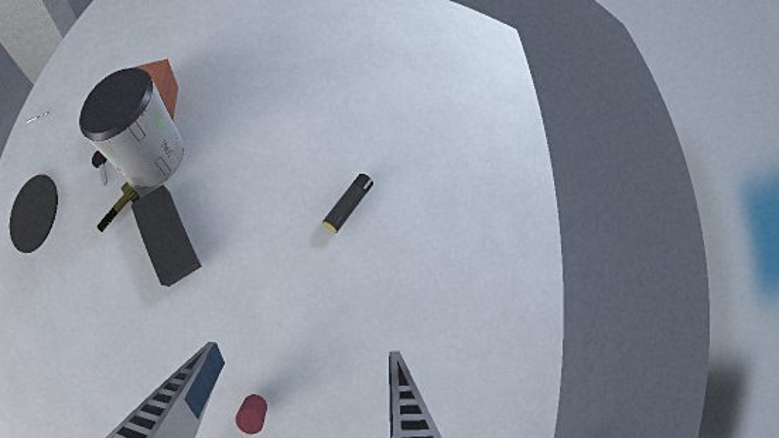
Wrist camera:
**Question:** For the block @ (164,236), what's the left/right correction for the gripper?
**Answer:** 16.4 centimetres to the left

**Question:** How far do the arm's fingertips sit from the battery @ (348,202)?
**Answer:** around 19.4 centimetres

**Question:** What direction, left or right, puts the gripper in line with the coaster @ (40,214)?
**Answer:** left

